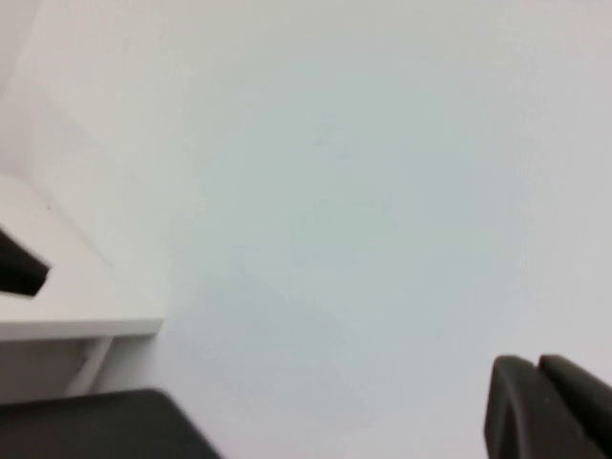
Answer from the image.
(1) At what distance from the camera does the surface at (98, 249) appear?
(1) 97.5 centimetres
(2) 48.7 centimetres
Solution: 1
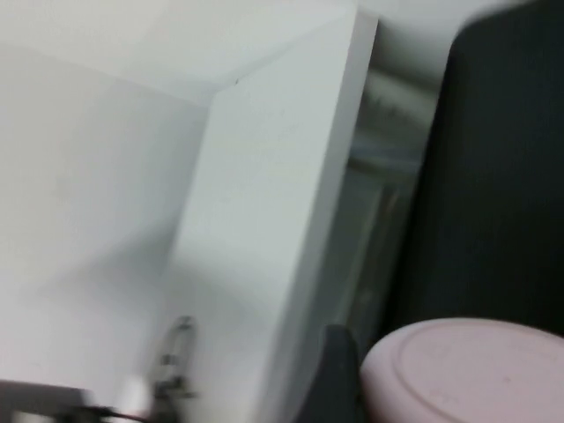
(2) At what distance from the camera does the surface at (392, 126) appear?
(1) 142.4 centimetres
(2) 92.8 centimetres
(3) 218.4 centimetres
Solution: 2
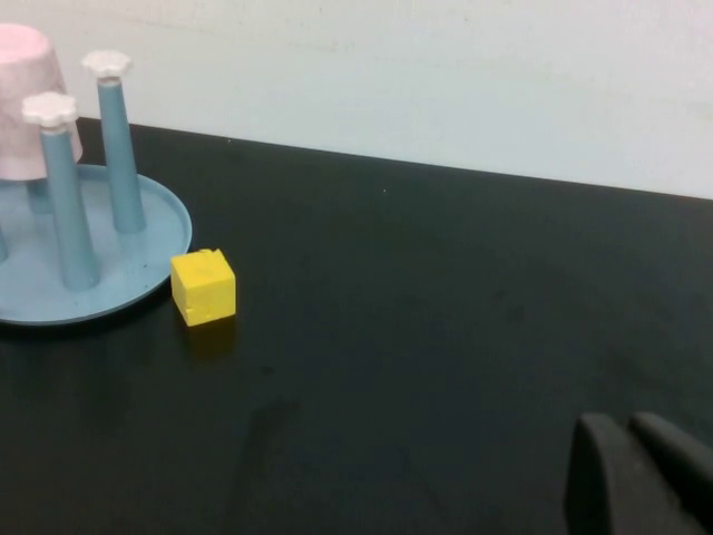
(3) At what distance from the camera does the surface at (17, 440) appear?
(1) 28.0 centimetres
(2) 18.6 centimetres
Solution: 1
